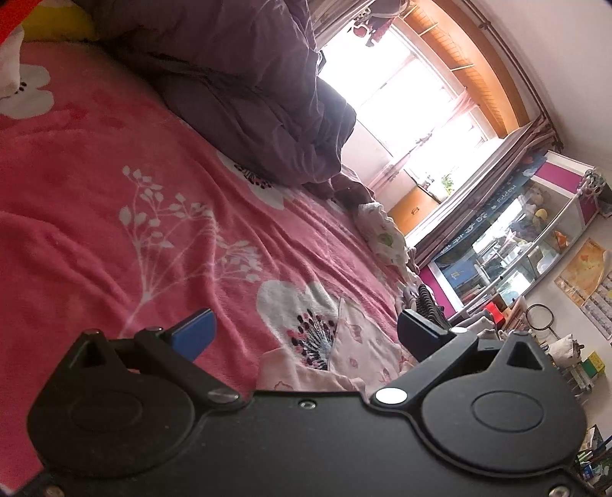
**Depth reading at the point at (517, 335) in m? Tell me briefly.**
Somewhere near 0.08 m.

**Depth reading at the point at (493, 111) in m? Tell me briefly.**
Somewhere near 2.64 m.

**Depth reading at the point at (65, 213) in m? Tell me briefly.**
Somewhere near 0.16 m.

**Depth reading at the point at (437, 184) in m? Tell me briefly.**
Somewhere near 3.10 m.

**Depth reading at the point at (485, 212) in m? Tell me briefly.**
Somewhere near 2.01 m.

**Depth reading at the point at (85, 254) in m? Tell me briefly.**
Somewhere near 0.16 m.

